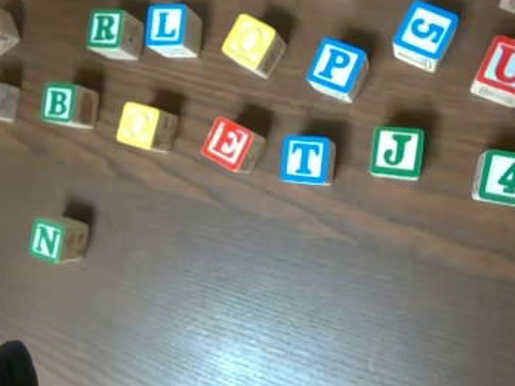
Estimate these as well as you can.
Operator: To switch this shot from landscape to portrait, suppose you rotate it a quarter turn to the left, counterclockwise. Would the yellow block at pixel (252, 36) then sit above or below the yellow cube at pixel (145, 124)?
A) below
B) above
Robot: B)
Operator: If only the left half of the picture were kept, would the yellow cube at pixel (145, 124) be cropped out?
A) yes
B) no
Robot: B)
